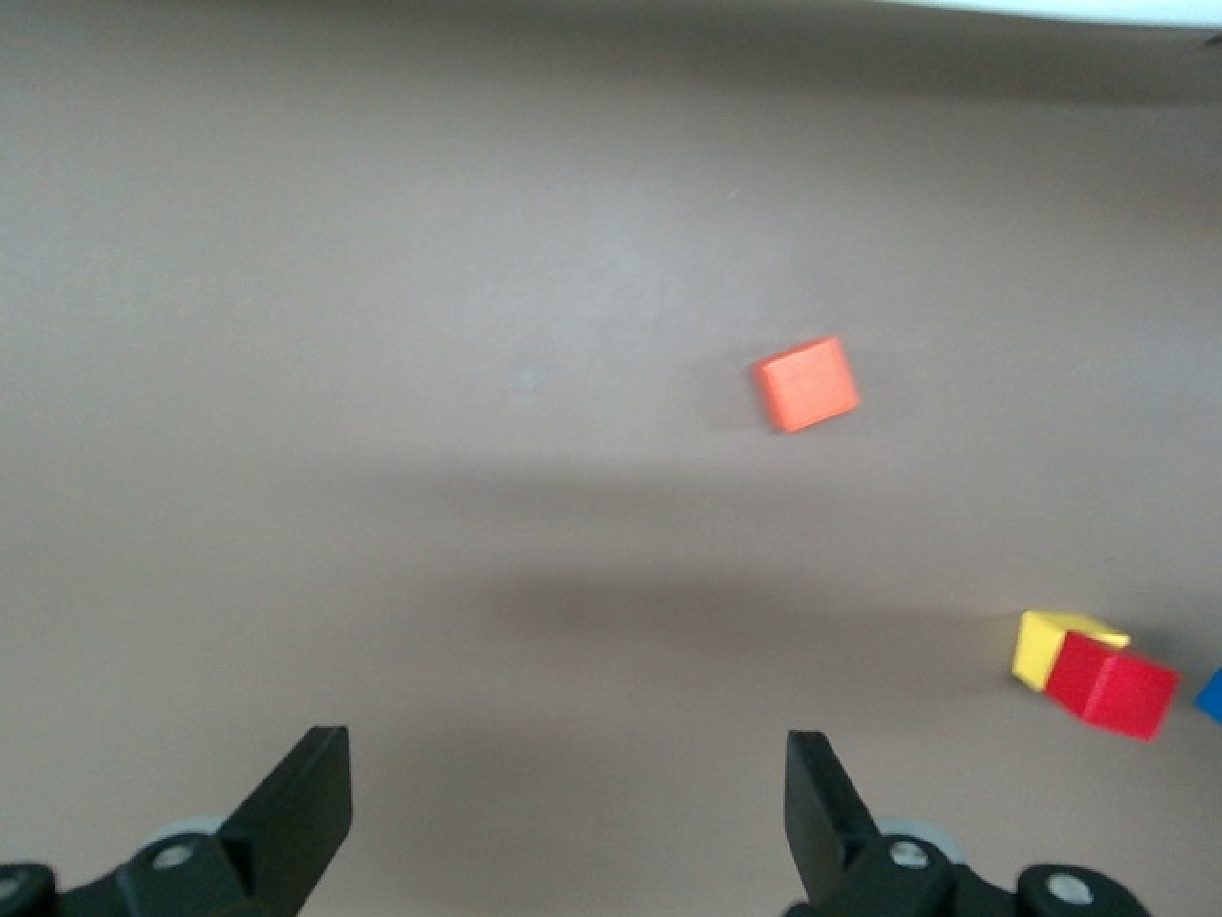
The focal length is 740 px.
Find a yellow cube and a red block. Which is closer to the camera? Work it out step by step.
Yellow cube: at (1041, 629), depth ≈ 54.6 cm
Red block: at (1117, 692), depth ≈ 46.6 cm
Comparison: 46.6 < 54.6
Closer to the camera: red block
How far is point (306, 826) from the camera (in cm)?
12.8
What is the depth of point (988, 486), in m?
0.55
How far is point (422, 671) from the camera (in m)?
0.57
